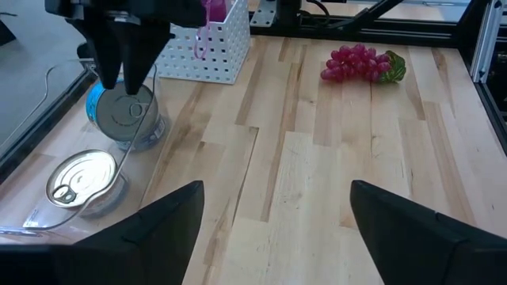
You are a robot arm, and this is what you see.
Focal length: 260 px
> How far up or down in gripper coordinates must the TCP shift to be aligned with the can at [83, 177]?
97 millimetres down
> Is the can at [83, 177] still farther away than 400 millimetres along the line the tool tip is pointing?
nope
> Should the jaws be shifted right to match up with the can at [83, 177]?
nope
